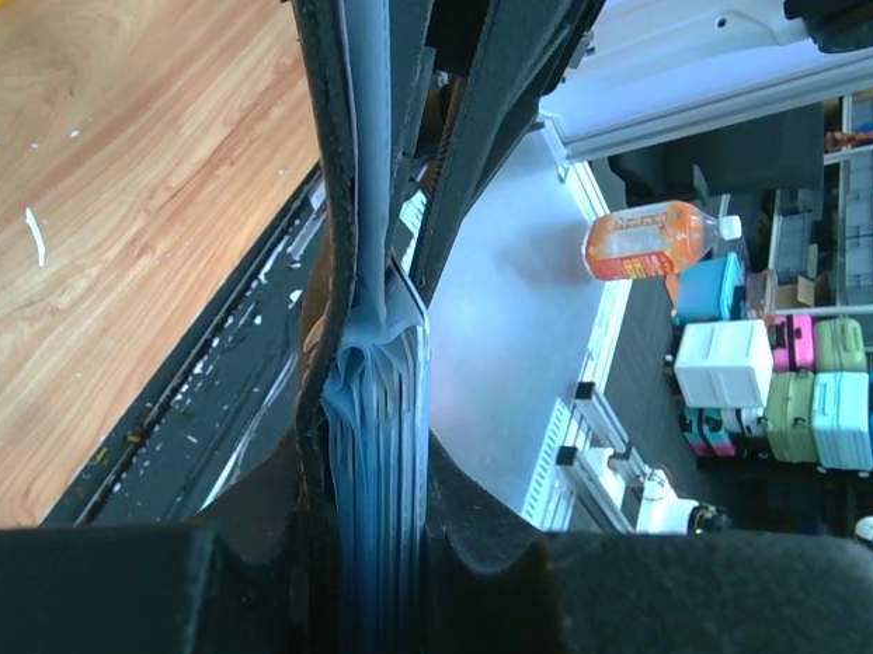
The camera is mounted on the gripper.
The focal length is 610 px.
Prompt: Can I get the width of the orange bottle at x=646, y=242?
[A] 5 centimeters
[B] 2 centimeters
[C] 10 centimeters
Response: [C]

